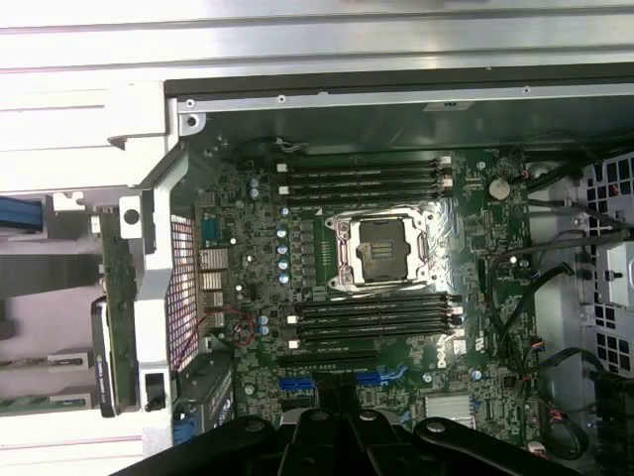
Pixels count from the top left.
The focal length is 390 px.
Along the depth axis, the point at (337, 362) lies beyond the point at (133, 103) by 147 mm.
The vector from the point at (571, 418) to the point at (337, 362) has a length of 236 mm.
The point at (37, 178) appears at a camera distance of 376 mm.
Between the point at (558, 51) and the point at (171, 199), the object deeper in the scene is the point at (558, 51).
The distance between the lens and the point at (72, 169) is 377 mm.
